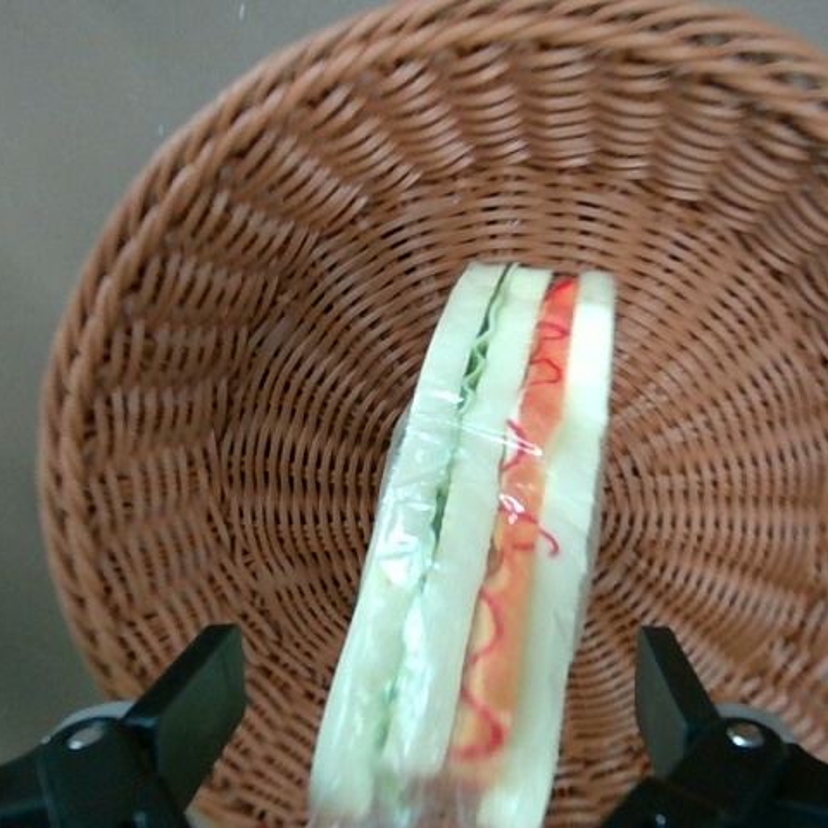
the wrapped sandwich at <482, 570> lateral position vs fingertips = right by 0.4 inches
